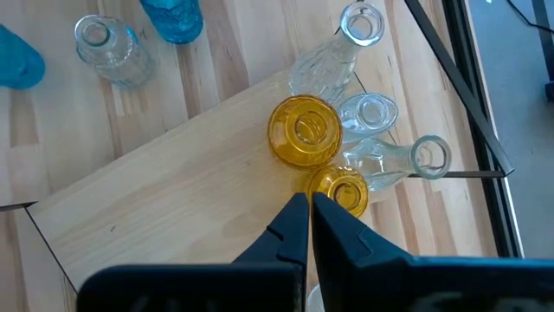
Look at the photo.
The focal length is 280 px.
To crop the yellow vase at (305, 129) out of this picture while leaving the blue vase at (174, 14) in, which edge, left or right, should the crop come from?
right
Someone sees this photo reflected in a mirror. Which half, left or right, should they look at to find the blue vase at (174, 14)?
right
